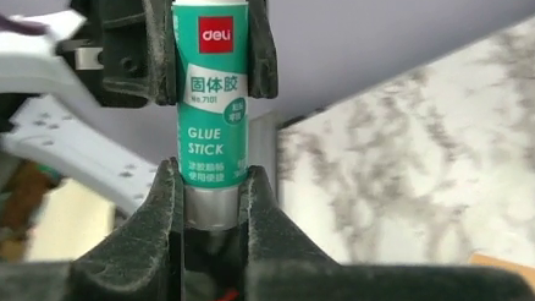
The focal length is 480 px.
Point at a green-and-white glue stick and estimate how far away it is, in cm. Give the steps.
Position in the image: (210, 5)
Opposite edges: (178, 87), (247, 87)
Size in pixels = 247 − 178 = 69 px
Real size ≈ 1.7 cm
Distance from the camera = focal length × real size ÷ size in pixels = 480 × 1.7 ÷ 69 = 11.8 cm
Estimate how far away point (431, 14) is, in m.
0.69
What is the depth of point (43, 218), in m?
0.97
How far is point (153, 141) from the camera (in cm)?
88.6
